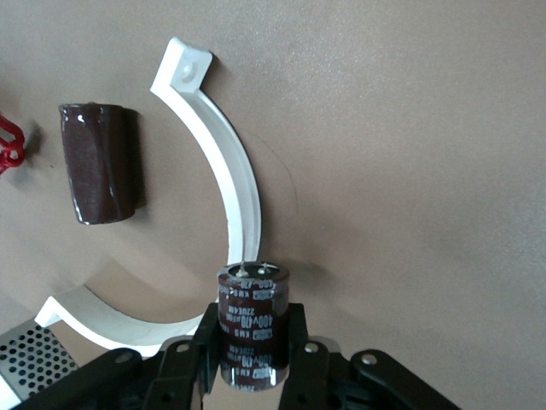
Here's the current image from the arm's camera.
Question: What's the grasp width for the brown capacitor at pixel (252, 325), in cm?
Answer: 2.7

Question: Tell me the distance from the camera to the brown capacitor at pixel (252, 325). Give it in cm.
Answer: 12.7

